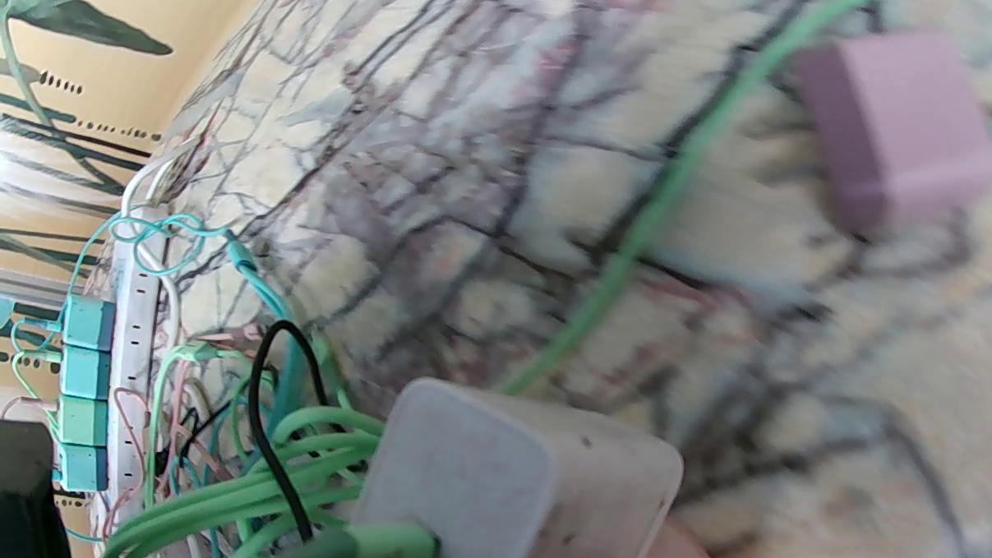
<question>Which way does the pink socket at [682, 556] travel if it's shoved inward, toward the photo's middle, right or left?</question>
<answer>left</answer>
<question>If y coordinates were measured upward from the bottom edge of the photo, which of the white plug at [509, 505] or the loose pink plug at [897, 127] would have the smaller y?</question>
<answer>the white plug</answer>
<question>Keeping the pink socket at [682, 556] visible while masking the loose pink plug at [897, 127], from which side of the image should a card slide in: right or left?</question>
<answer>right</answer>
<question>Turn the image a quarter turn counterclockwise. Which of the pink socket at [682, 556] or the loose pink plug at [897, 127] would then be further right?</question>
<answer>the pink socket</answer>
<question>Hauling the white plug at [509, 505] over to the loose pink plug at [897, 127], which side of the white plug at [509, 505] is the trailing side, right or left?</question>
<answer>left</answer>
